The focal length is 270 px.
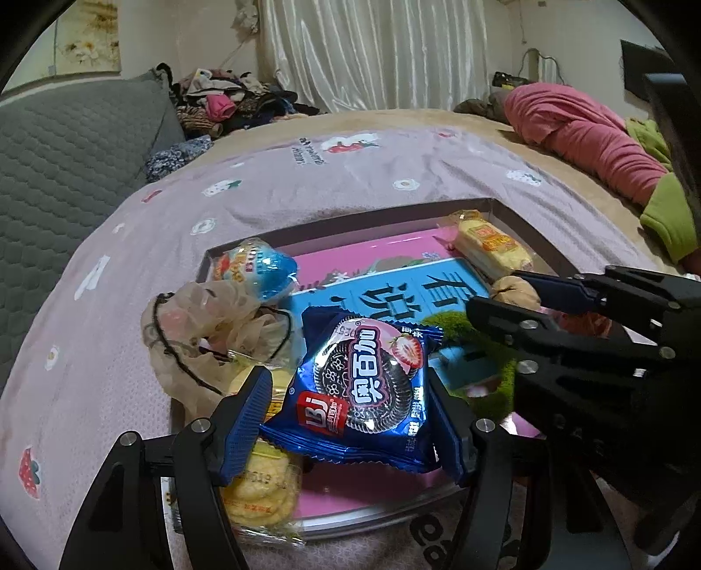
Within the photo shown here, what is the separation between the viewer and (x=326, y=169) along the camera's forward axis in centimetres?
39.6

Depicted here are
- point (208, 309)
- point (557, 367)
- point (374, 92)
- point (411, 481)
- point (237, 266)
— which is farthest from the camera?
point (374, 92)

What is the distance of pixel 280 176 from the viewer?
395 millimetres

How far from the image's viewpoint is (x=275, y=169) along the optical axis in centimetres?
42.8

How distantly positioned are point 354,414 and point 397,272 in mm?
149

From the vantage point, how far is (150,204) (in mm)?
425

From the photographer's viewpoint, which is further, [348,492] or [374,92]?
[374,92]

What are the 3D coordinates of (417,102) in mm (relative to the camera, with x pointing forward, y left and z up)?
(1958, -661, 1836)

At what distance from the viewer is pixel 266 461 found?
0.278 feet

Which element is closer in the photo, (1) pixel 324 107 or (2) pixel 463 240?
(2) pixel 463 240

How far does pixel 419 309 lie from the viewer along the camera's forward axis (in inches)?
7.52

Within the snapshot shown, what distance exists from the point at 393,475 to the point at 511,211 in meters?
0.26

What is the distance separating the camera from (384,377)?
0.327 ft

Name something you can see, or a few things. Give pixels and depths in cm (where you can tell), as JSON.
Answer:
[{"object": "walnut", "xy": [517, 291], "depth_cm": 11.8}, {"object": "beige mesh pouch", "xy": [206, 333]}, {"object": "blue cookie packet", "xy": [363, 386], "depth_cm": 9.8}, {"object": "grey headboard", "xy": [65, 166]}, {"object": "shallow box", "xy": [350, 221], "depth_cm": 24.3}]

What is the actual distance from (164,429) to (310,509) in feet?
0.36

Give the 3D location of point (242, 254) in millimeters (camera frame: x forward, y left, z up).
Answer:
(180, 73, 33)

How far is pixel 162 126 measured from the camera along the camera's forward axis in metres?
0.84

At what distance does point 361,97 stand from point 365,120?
1405mm
